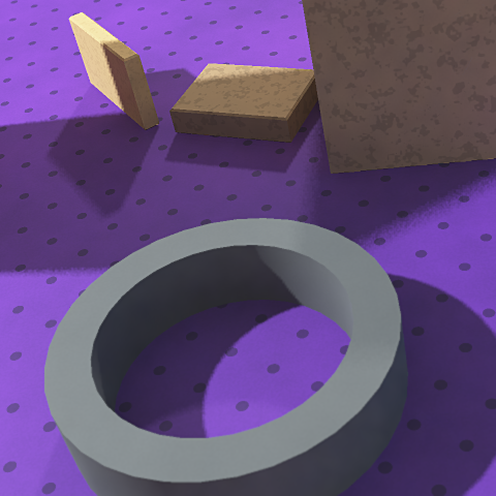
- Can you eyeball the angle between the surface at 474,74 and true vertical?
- approximately 0°
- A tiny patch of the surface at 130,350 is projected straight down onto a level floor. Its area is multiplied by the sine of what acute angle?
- approximately 0°
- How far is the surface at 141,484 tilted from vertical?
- approximately 0°
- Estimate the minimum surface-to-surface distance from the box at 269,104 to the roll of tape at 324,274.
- approximately 0.077 meters
